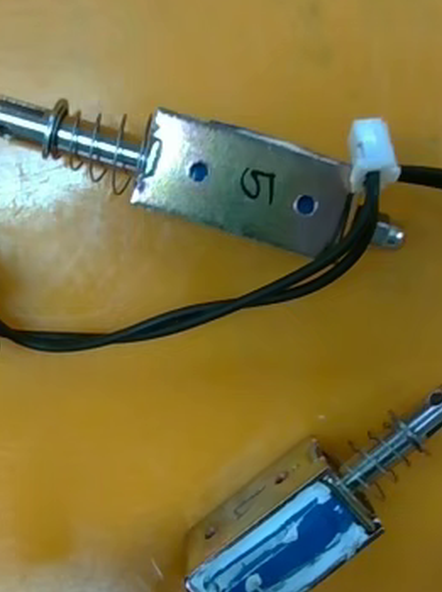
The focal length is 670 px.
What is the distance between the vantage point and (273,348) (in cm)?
11.2

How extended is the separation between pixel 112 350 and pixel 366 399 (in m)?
0.044

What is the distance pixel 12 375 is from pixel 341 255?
0.058 m

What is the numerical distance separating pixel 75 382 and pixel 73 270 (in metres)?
0.019

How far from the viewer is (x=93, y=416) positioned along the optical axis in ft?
0.367

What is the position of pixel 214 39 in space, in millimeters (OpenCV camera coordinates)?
(-1, -39, 104)

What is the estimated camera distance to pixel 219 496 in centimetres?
11.5

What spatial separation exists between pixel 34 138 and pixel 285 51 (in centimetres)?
4.0

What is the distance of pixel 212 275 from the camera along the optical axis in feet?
0.358

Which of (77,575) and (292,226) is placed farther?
(77,575)

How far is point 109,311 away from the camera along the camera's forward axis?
4.29 inches

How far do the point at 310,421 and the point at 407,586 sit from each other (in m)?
0.038

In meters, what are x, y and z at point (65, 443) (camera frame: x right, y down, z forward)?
(-0.027, 0.025, 0.112)

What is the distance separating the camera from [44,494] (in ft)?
0.372

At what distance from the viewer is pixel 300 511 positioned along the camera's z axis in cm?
10.4

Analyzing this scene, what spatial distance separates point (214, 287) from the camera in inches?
4.31

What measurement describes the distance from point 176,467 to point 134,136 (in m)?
0.055

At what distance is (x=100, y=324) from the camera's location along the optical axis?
10.9 cm

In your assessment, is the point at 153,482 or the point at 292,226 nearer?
the point at 292,226

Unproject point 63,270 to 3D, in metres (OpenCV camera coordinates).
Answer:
(-0.026, -0.004, 0.107)
